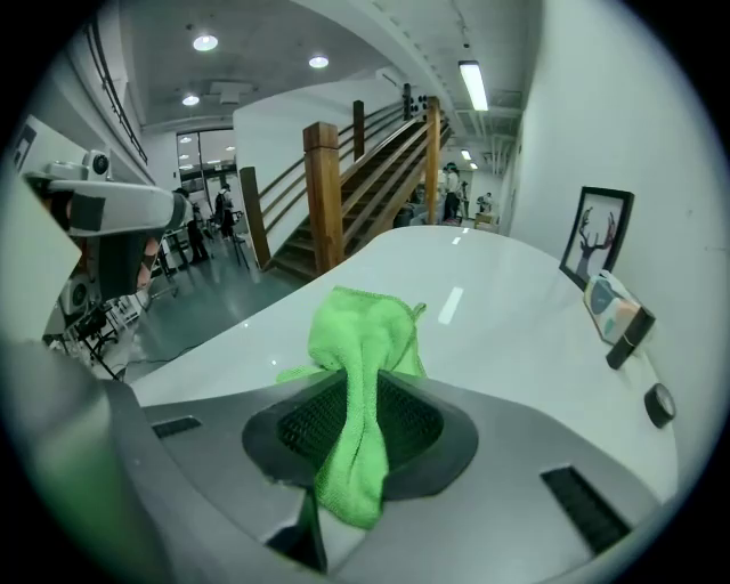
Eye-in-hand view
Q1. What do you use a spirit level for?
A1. A spirit level is used to check whether a surface is perfectly horizontal or vertical.

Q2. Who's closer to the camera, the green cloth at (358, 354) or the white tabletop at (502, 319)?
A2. the green cloth

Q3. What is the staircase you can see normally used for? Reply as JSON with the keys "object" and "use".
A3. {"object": "staircase", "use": "walking up or down between floors"}

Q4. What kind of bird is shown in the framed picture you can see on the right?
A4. The framed picture doesn't show a bird; it shows an animal's head with antlers, like a deer.

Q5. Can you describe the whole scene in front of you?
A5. I'm looking over a glossy white table, with a green cloth held in my gripper and a framed picture, a black round item and a few other things along the right side. Beyond the table are a wooden staircase and an open indoor space with people in the background. A robot arm is visible on the left.

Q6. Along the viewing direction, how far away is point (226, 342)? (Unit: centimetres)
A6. approx. 15.3 cm

